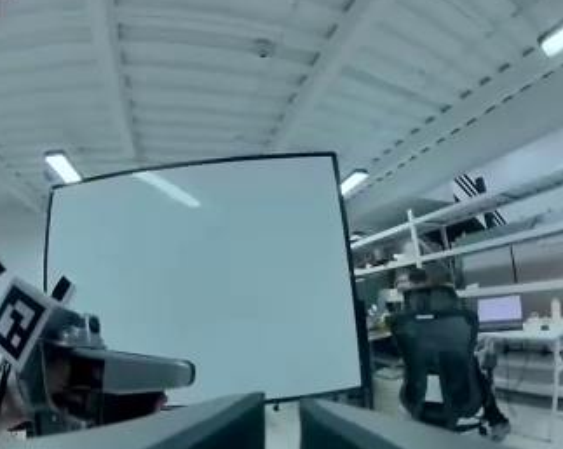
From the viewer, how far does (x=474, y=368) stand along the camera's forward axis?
1.115m

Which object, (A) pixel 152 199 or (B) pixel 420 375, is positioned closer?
(A) pixel 152 199

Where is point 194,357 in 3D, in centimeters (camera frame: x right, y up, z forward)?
(-30.3, -45.1, 80.4)

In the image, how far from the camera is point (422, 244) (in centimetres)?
284.3

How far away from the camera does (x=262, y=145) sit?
10.237 feet

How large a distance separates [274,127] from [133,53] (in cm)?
153.7

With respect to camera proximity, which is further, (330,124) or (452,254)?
(330,124)

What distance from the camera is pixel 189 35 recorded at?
1649 mm

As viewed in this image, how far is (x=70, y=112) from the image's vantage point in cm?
204.8

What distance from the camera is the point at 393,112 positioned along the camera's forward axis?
8.655ft

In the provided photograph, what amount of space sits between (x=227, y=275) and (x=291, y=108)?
2.043 meters

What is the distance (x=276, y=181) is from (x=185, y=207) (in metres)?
0.351

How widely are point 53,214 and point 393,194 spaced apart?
4109 millimetres

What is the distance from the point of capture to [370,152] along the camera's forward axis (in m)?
3.412

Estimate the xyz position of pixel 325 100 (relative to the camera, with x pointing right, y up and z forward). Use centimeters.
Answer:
(41.1, 120.4, 245.3)

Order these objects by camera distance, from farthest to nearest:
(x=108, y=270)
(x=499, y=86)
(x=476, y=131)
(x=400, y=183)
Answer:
(x=400, y=183), (x=476, y=131), (x=499, y=86), (x=108, y=270)

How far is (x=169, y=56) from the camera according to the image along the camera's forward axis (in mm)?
1786

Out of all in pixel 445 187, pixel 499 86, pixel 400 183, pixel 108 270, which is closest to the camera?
pixel 108 270

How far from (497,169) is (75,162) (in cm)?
738.1

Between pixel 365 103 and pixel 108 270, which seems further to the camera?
pixel 365 103

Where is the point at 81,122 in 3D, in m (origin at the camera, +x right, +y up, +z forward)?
(-1.951, 1.063, 2.206)

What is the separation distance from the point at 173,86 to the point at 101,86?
24.23 inches

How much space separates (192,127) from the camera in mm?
2640
